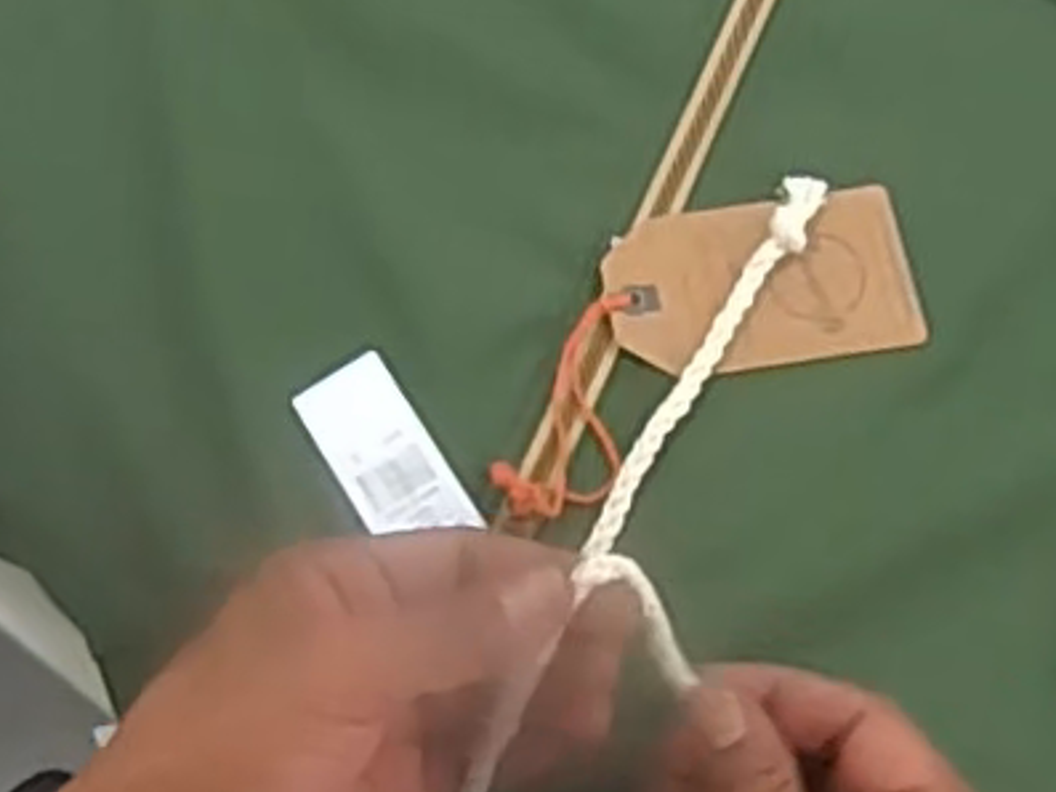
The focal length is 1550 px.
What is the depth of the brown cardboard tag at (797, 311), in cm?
50.8
